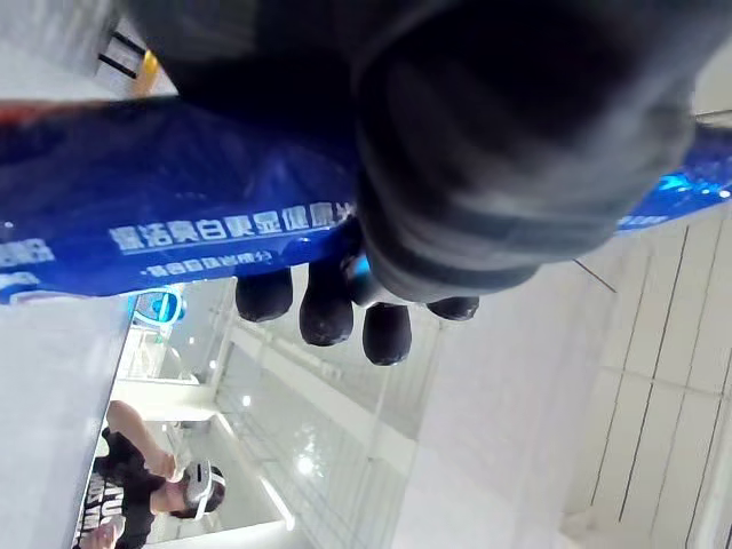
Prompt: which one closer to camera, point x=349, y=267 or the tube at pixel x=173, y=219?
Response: The tube at pixel x=173, y=219 is closest.

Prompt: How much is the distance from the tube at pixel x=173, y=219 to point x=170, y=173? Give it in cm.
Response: Roughly 1.0 centimetres in a straight line.

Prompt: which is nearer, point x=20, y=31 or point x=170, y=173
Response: Looks like point x=170, y=173.

